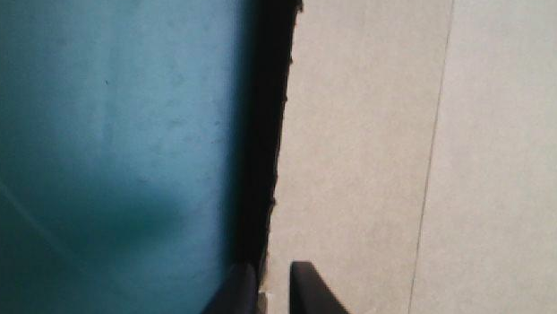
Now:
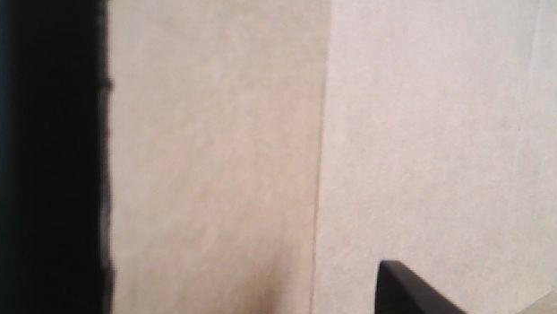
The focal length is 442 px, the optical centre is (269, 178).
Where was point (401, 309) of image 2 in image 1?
on the gripper
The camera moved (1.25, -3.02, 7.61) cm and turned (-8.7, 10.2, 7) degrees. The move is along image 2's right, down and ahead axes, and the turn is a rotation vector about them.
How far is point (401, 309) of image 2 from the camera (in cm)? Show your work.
Match in image 1: it moves with the camera, so can't triangulate
Depth by eye ~ 10.0 cm
